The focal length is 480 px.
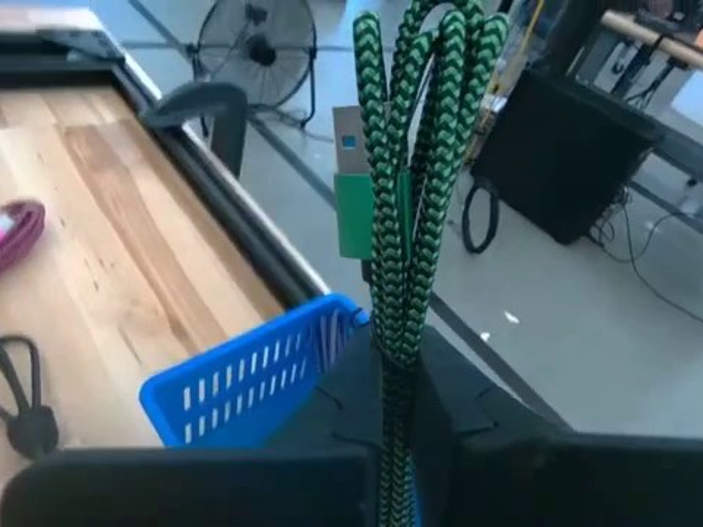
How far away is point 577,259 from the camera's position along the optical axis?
2.098m

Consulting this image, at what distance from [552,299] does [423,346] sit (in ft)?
6.260

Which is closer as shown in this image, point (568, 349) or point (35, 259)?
point (35, 259)

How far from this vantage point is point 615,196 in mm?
2000

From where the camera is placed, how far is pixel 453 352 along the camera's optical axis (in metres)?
0.091

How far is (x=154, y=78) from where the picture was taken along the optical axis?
7.310 ft

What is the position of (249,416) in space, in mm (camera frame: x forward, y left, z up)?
(244, 53, -79)

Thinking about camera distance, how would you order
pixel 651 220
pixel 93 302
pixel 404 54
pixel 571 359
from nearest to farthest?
pixel 404 54
pixel 93 302
pixel 571 359
pixel 651 220

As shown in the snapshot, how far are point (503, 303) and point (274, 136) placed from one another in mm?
1215

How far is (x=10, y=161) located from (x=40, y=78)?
0.116 metres

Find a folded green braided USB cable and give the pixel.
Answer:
(412, 174)

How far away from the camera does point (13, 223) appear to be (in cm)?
27.4

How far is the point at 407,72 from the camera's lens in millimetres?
77

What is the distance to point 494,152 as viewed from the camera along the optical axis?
7.242 feet

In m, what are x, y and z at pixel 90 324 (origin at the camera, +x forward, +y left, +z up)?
(0.260, 0.146, -0.034)

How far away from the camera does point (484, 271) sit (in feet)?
6.018

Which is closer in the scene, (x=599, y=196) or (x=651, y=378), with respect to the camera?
(x=651, y=378)

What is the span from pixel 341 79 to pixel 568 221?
1.538m
